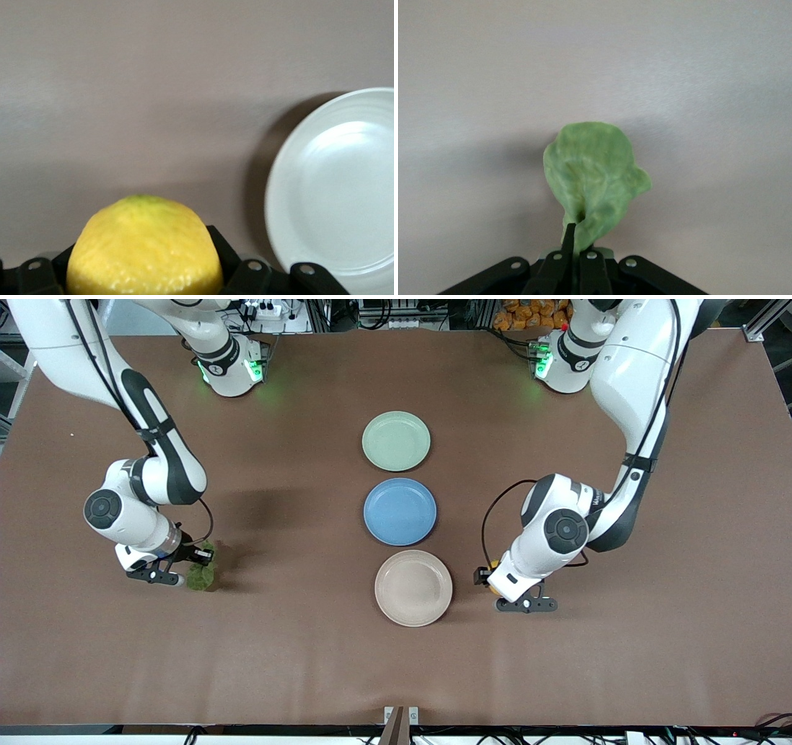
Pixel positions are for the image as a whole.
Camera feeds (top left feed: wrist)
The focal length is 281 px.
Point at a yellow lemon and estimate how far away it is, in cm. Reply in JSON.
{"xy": [144, 252], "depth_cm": 10.1}
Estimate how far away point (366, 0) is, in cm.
25.4
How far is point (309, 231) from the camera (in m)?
0.259
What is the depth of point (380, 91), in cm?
23.6
